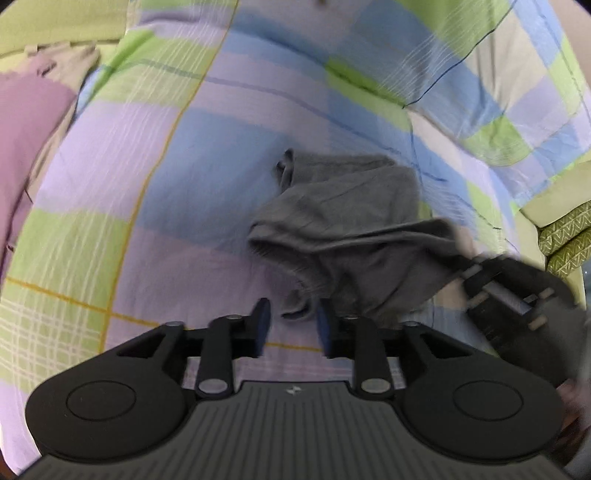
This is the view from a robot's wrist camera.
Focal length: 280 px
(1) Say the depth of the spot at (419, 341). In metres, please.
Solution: 0.08
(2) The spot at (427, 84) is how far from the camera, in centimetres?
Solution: 36
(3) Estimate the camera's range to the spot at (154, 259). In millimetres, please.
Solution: 188
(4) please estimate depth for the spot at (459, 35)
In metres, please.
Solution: 0.26
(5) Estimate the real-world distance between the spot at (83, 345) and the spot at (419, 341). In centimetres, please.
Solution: 20
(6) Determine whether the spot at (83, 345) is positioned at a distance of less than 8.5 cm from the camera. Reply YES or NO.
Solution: NO
